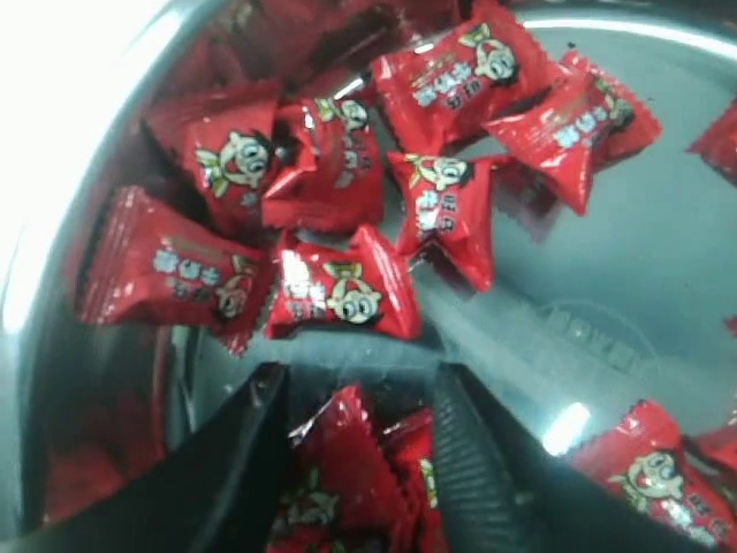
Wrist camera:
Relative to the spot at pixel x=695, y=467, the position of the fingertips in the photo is higher.
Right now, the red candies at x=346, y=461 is 12 mm from the gripper tips.
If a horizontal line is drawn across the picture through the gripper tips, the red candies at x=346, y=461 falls below it.
